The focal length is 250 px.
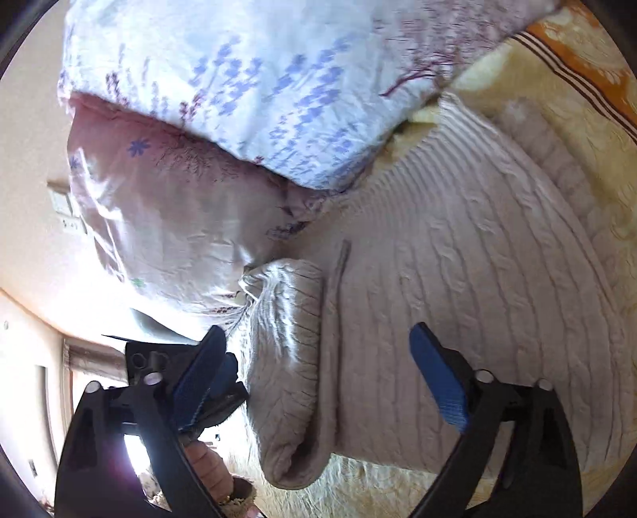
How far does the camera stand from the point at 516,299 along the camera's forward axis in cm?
8.1

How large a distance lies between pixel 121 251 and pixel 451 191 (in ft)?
1.231

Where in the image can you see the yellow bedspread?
[589, 132]

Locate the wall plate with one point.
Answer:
(64, 207)

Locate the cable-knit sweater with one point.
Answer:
[458, 279]

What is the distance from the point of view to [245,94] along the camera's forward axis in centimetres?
13.8

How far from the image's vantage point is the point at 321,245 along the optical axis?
0.836 ft

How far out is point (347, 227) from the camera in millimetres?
226

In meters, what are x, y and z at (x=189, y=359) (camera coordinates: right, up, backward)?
(-0.049, -0.039, -0.079)

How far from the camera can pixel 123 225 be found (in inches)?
8.99

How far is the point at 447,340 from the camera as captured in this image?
0.107m

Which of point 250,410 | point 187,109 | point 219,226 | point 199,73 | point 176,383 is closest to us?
point 176,383

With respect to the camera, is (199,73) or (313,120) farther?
(313,120)

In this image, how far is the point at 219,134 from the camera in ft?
0.588

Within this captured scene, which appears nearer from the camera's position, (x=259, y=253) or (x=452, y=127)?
(x=452, y=127)

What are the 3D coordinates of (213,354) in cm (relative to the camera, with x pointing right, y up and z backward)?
(-4.4, -4.1, -9.2)

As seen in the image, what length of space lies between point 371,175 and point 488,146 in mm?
120

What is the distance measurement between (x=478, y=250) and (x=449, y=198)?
1.55 inches

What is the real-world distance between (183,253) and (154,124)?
0.531 ft

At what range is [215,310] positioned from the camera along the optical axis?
39.4cm

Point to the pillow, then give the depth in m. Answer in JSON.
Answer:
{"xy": [255, 80], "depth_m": 0.126}
